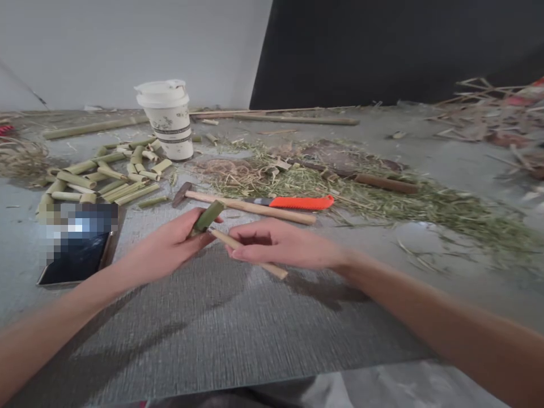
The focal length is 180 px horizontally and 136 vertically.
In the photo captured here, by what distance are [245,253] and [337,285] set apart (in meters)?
0.172

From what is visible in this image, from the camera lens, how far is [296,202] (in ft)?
1.191

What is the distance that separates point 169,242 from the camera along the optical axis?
7.02 inches

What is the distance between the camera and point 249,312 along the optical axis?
0.741ft

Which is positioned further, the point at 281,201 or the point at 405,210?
the point at 405,210

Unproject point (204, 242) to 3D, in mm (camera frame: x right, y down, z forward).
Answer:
(-83, 64, 211)

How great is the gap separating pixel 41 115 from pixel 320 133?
88.4 centimetres

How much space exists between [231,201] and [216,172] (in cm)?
11.5

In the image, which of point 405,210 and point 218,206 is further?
point 405,210

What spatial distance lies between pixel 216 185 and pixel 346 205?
0.855 ft

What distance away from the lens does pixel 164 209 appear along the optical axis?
0.958ft

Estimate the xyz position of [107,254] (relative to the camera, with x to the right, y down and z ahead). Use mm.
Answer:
(-241, 100, 210)

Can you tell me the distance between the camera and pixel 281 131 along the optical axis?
0.577m

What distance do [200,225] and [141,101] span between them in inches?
11.39

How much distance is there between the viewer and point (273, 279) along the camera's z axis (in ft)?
0.866

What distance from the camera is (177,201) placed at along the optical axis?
0.981 ft

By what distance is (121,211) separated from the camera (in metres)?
0.265

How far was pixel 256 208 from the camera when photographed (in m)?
0.329

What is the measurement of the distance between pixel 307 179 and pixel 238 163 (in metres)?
0.160

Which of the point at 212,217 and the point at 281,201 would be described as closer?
the point at 212,217

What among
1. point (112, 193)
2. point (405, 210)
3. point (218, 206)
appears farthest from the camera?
point (405, 210)

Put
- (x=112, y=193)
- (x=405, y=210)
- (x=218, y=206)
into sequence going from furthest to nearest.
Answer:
(x=405, y=210)
(x=112, y=193)
(x=218, y=206)

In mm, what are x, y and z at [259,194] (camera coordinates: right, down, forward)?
(-26, -25, 362)
